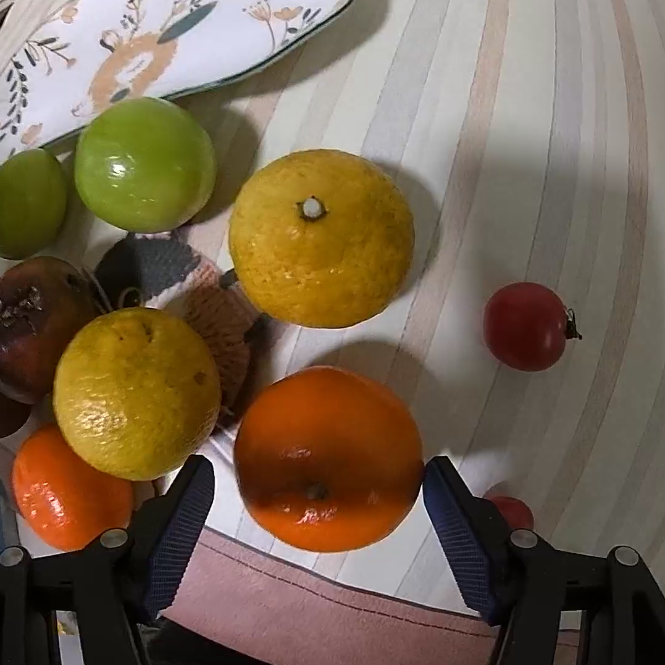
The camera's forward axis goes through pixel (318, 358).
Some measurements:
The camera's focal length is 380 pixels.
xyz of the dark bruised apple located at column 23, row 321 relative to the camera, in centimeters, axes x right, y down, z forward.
(-11.4, -1.6, 11.6)
